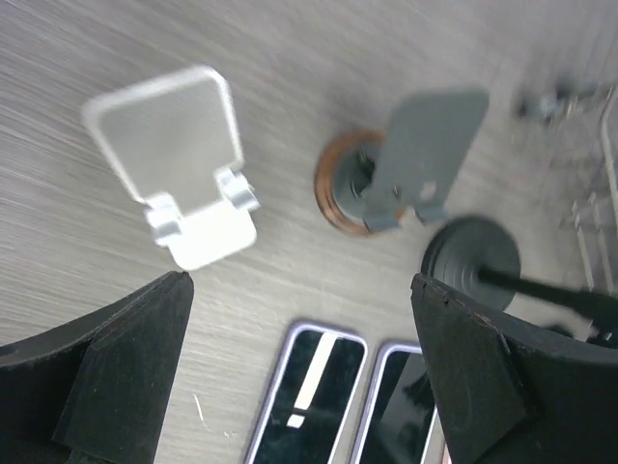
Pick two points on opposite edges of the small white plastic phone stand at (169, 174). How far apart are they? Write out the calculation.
True size ≈ 6.6 cm
Edges: (127, 189), (241, 151)
Size in the image = √((241 - 127)² + (189 - 151)²) = 120 px
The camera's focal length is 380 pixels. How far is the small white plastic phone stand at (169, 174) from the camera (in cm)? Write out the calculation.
Depth = focal length × true size / size in the image = 380 × 6.6 / 120 = 20.9 cm
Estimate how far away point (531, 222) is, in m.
0.403
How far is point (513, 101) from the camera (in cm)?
38.0
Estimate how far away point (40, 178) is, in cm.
26.2
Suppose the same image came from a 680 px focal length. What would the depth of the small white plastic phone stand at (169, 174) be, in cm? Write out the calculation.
Depth = focal length × true size / size in the image = 680 × 6.6 / 120 = 37.4 cm
